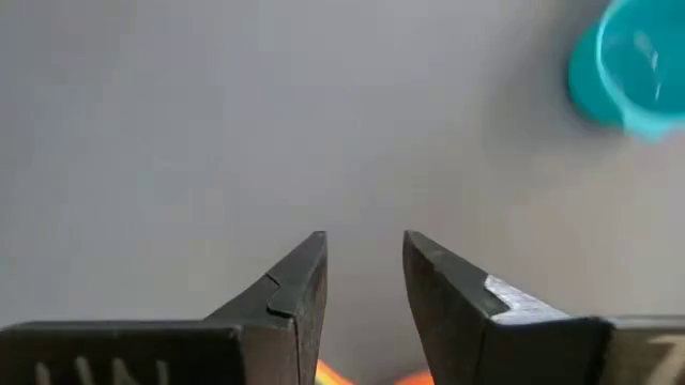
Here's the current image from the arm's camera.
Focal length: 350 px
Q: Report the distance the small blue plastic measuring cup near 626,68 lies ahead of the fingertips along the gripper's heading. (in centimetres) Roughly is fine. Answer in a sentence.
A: Along the gripper's pointing direction, the small blue plastic measuring cup near 626,68 lies ahead of the fingertips by 10 centimetres.
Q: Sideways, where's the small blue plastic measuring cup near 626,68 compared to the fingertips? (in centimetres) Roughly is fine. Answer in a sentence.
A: To line the gripper up with the small blue plastic measuring cup near 626,68, it needs to move 14 centimetres to the right.
